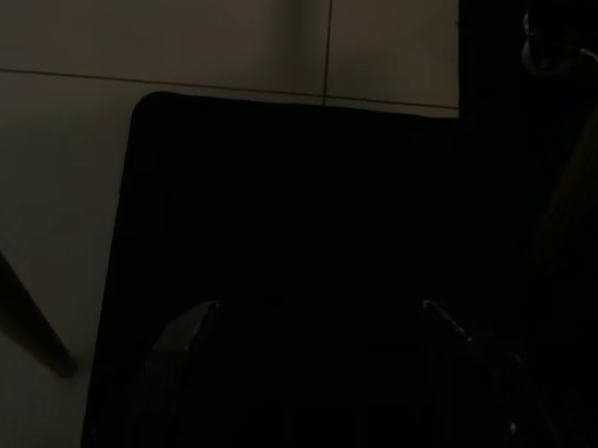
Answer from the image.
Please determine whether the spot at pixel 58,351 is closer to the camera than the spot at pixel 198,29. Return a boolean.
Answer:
true
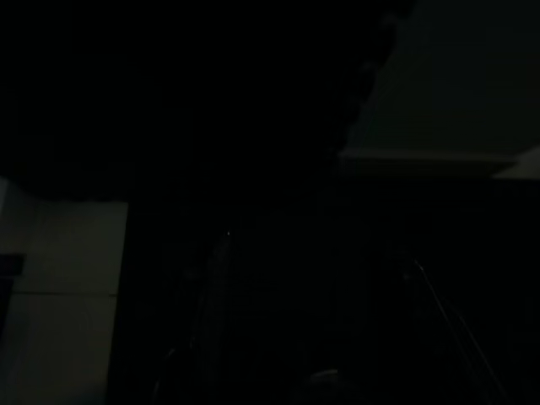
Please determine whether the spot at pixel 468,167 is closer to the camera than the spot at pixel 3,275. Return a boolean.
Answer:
false
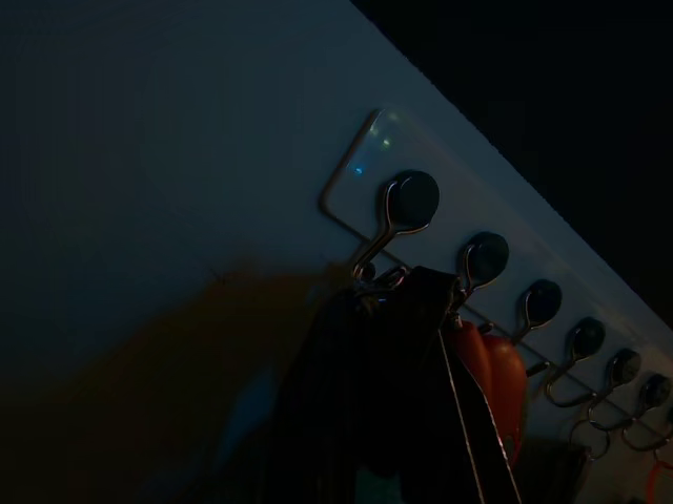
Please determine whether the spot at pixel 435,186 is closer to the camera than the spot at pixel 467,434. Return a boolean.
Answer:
false
